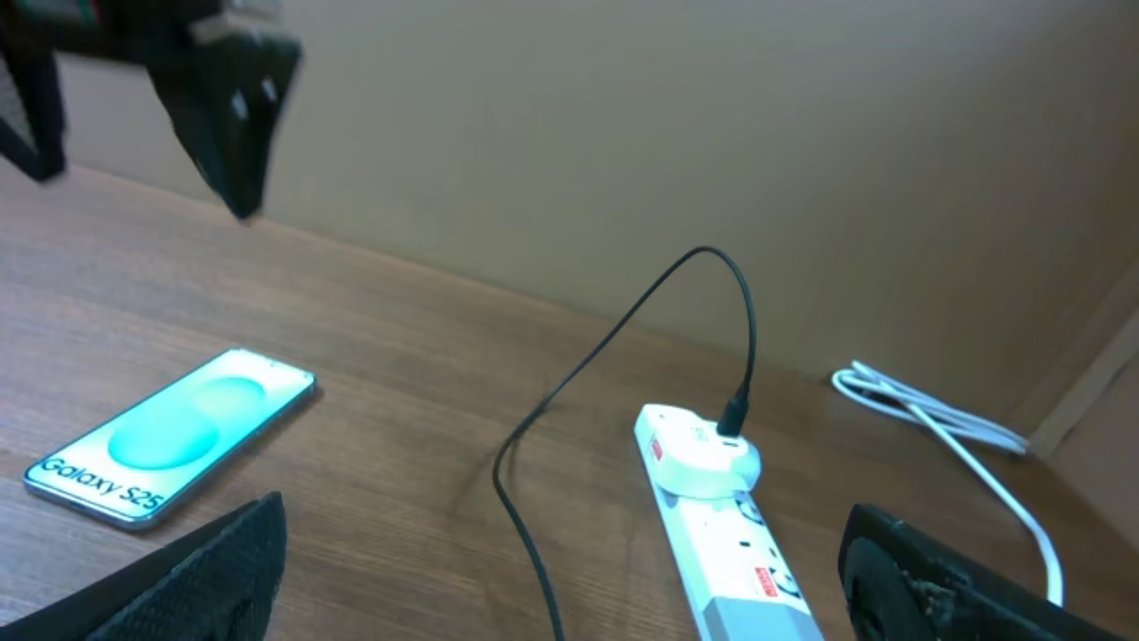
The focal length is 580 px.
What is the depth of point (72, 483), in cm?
27.7
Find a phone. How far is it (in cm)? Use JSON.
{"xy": [132, 465], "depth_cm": 29.5}
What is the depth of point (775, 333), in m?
0.650
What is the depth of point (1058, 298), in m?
0.610
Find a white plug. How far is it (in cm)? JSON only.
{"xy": [705, 465], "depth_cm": 36.1}
